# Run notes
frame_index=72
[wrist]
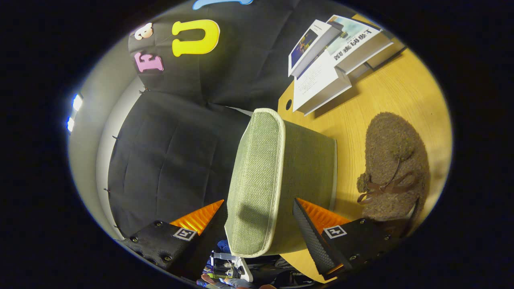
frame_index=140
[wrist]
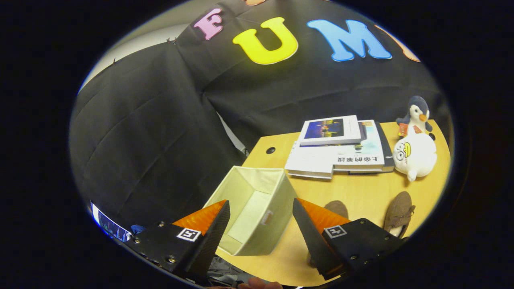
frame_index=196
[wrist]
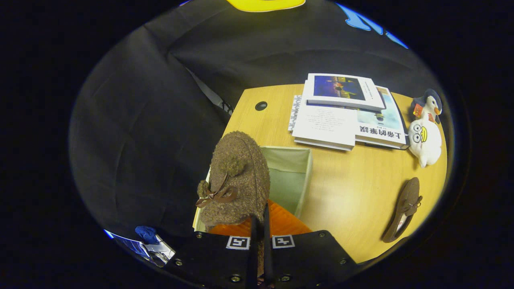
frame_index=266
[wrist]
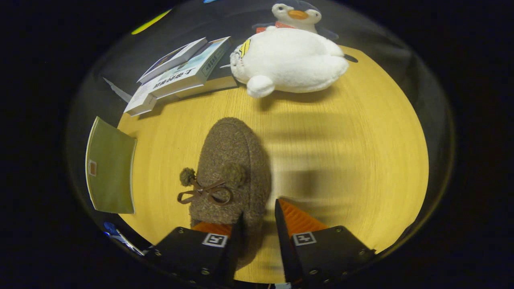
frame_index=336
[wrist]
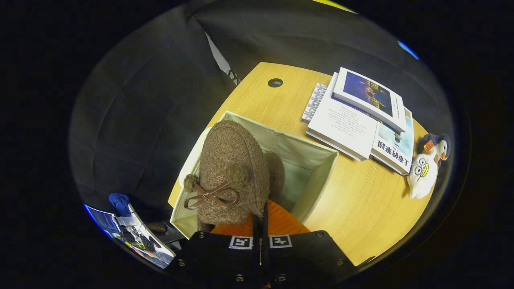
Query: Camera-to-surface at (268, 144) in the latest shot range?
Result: 0.282 meters
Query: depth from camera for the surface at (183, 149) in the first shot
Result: 0.826 meters
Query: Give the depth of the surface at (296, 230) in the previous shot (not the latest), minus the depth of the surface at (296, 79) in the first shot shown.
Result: -0.267 meters
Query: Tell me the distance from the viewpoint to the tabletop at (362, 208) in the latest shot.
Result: 0.227 meters
